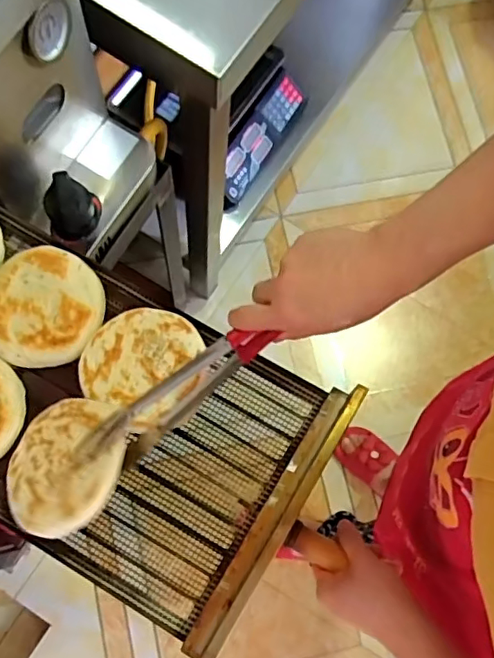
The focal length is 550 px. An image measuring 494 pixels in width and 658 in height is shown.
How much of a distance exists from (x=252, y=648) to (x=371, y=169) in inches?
46.66

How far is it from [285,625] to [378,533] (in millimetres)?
640

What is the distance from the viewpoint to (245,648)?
110.3 centimetres

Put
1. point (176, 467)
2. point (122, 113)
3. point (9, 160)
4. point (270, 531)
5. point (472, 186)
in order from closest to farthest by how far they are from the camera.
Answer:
point (472, 186)
point (270, 531)
point (176, 467)
point (9, 160)
point (122, 113)

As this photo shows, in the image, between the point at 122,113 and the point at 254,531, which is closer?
the point at 254,531

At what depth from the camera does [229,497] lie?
53.5cm

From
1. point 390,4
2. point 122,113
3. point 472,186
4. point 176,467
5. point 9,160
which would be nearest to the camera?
point 472,186

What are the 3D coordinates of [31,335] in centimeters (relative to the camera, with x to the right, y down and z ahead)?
(-21.6, 1.1, 55.7)

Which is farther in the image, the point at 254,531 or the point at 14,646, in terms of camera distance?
the point at 14,646

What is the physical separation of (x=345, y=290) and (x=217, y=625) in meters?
0.294

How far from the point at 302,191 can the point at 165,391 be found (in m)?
1.071

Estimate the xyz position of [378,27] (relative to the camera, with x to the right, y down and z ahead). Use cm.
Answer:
(37.5, -83.7, 168.8)

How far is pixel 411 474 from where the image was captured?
56.6 cm

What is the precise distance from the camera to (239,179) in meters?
1.200

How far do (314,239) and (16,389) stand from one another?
1.095 ft

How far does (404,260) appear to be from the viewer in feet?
1.323

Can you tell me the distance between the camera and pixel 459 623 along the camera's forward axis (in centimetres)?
44.3

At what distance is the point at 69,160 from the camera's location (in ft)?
2.322

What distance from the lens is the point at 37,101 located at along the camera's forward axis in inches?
25.27

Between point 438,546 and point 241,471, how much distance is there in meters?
0.198

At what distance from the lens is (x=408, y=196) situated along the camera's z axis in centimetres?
148.0

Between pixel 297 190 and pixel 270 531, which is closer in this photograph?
pixel 270 531

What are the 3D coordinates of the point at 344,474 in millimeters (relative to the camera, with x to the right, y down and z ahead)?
(233, 352, 1273)
